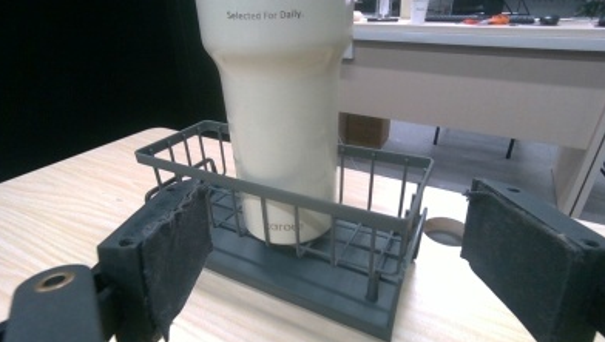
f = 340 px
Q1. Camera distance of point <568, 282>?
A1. 6.4 cm

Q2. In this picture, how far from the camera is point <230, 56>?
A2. 19.2 cm

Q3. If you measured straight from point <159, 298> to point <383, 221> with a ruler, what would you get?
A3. 14.7 cm

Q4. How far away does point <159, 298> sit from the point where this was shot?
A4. 6.7 cm

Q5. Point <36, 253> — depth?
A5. 32.9 cm

